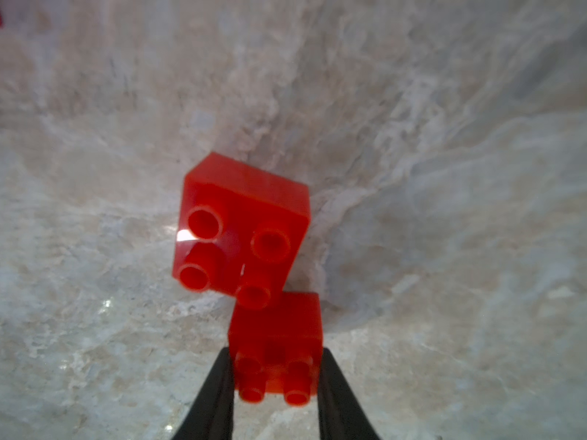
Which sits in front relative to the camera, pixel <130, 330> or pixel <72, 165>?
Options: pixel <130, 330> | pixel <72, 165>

pixel <72, 165>

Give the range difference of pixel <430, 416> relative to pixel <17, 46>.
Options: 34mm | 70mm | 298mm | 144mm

70mm

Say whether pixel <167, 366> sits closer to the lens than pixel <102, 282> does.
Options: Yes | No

No

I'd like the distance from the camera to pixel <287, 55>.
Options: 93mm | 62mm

62mm

